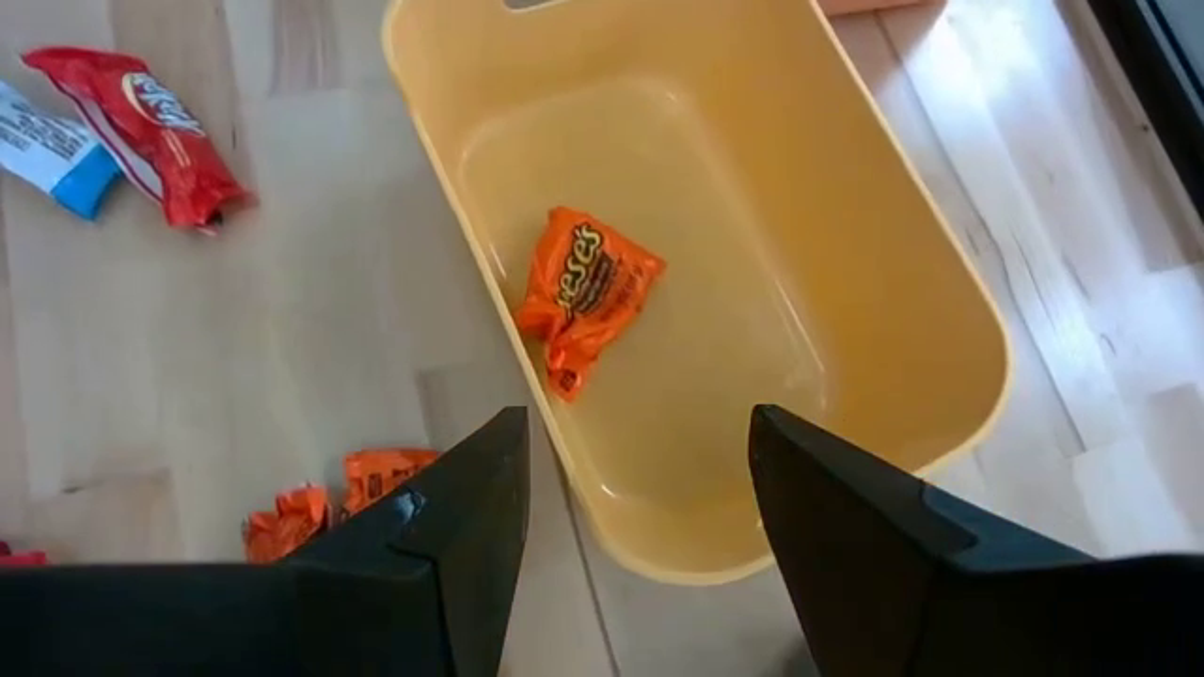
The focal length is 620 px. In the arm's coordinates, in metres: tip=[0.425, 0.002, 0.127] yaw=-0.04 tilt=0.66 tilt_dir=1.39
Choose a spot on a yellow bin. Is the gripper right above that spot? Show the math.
Yellow bin: at (922, 339)
Where the gripper would land: (591, 481)
Offset right in the image ≈ 0.111 m
Offset up in the image ≈ 0.046 m
Image right, in the arm's axes = (cos(yaw), sin(yaw)) = (cos(-0.04), sin(-0.04)) = (0.999, -0.040)
Image up, in the arm's axes = (-sin(yaw), cos(yaw)) = (0.040, 0.999)
Move = offset right · image right + offset up · image up = 0.111 · (0.999, -0.040) + 0.046 · (0.040, 0.999) = (0.113, 0.042) m
Goal = tip + move = (0.425, 0.002) + (0.113, 0.042) = (0.538, 0.044) m
Distance to move = √(0.113² + 0.042²) = 0.121 m
Lined up (within 0.02 m)? 0.121 ≥ 0.02, so no
